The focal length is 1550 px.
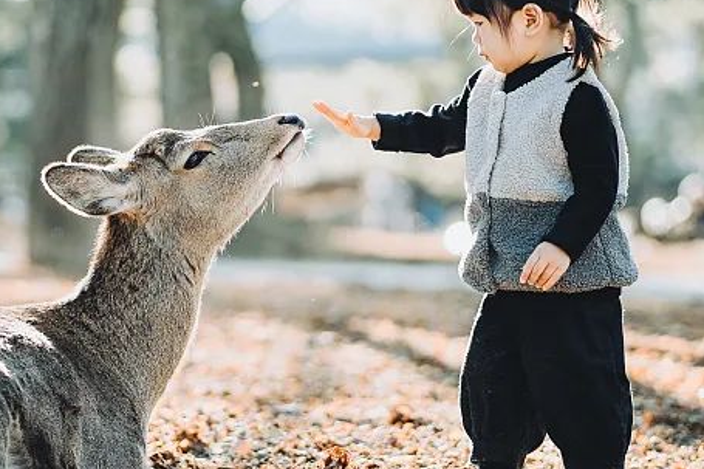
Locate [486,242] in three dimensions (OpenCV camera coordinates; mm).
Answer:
(455, 25, 5311)

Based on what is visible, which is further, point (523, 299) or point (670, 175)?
point (670, 175)

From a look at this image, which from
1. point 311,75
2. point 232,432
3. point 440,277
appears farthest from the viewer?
point 311,75

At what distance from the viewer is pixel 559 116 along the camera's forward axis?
5.20m

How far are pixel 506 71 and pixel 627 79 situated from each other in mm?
28818

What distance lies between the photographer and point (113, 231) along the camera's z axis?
5846mm

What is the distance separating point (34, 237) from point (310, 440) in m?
10.2

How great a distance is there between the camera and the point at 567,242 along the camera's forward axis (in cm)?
500

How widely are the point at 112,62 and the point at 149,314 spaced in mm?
17395

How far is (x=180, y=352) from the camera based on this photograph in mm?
5806

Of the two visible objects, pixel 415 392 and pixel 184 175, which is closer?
pixel 184 175

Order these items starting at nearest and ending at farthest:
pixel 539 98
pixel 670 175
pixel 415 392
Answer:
1. pixel 539 98
2. pixel 415 392
3. pixel 670 175

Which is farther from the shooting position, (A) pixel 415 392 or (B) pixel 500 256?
(A) pixel 415 392

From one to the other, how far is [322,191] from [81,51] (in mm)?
18421

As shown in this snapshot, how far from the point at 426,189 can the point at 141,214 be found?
134 ft

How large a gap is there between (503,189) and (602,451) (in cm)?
93

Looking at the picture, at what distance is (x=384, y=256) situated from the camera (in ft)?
67.9

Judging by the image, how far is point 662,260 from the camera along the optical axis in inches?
955

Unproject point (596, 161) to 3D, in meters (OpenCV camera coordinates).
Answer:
(0.79, -0.24, 5.12)

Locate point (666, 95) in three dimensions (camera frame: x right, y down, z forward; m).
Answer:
(8.16, -3.64, 40.98)

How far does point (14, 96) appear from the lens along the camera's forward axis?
48.7 metres

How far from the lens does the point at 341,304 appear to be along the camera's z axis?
44.4ft

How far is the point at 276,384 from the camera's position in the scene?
327 inches
